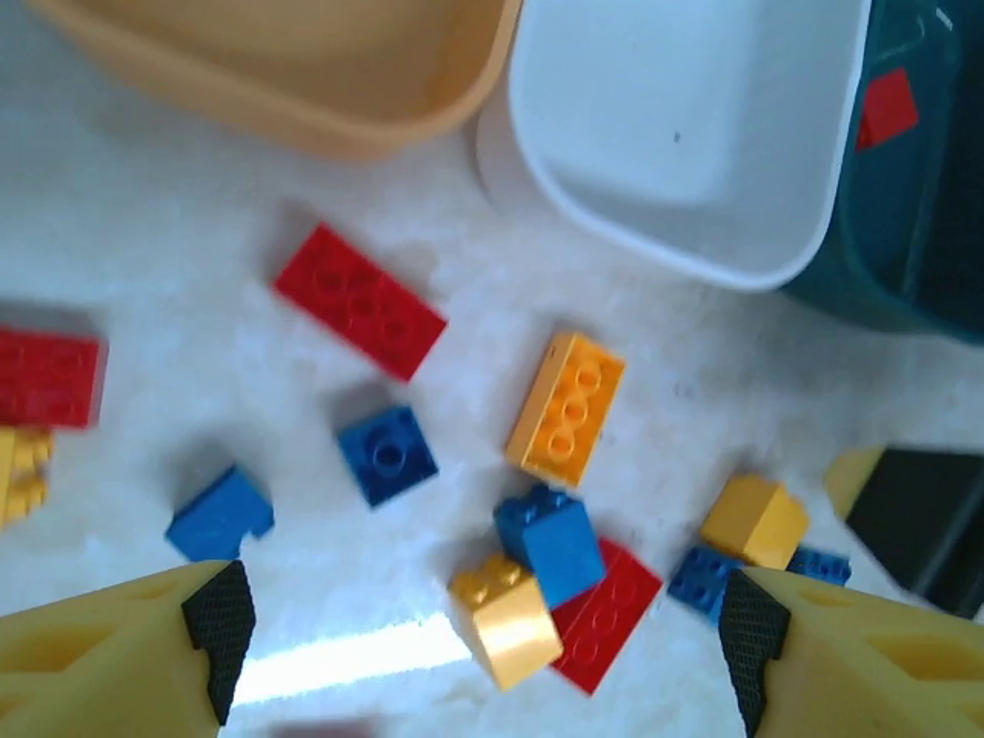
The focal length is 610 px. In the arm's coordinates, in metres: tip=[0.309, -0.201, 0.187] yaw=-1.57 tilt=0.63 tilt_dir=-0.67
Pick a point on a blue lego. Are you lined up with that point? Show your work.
Blue lego: pixel (548, 537)
Where the gripper would land if lowered straight down: (314, 465)
Offset right in the picture ≈ 0.092 m
Offset up in the picture ≈ -0.031 m
Picture right, in the arm's axes = (cos(yaw), sin(yaw)) = (cos(-1.57), sin(-1.57)) = (0.001, -1.000)
Picture up, in the arm's axes = (-sin(yaw), cos(yaw)) = (1.000, 0.001)
Move = offset right × picture right + offset up × picture up = 0.092 × (0.001, -1.000) + (-0.031) × (1.000, 0.001) = (-0.031, -0.092) m
New position = tip + move = (0.309, -0.201) + (-0.031, -0.092) = (0.278, -0.293) m
Distance to move = √((-0.031)² + (-0.092)²) = 0.097 m
Lined up (within 0.02 m)? 0.097 ≥ 0.02, so no
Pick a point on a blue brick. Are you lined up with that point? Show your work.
Blue brick: pixel (209, 529)
Where the gripper would land if lowered straight down: (314, 465)
Offset right in the picture ≈ -0.040 m
Offset up in the picture ≈ -0.017 m
Picture right, in the arm's axes = (cos(yaw), sin(yaw)) = (cos(-1.57), sin(-1.57)) = (0.001, -1.000)
Picture up, in the arm's axes = (-sin(yaw), cos(yaw)) = (1.000, 0.001)
Move = offset right × picture right + offset up × picture up = -0.040 × (0.001, -1.000) + (-0.017) × (1.000, 0.001) = (-0.017, 0.040) m
New position = tip + move = (0.309, -0.201) + (-0.017, 0.040) = (0.292, -0.161) m
Distance to move = √((-0.017)² + 0.040²) = 0.043 m
Lined up (within 0.02 m)? 0.043 ≥ 0.02, so no
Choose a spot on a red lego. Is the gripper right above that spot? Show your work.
Red lego: pixel (329, 280)
Where the gripper would land if lowered straight down: (314, 465)
Offset right in the picture ≈ 0.002 m
Offset up in the picture ≈ 0.074 m
Picture right, in the arm's axes = (cos(yaw), sin(yaw)) = (cos(-1.57), sin(-1.57)) = (0.001, -1.000)
Picture up, in the arm's axes = (-sin(yaw), cos(yaw)) = (1.000, 0.001)
Move = offset right × picture right + offset up × picture up = 0.002 × (0.001, -1.000) + 0.074 × (1.000, 0.001) = (0.074, -0.002) m
New position = tip + move = (0.309, -0.201) + (0.074, -0.002) = (0.383, -0.203) m
Distance to move = √(0.074² + (-0.002)²) = 0.074 m
Lined up (within 0.02 m)? 0.074 ≥ 0.02, so no
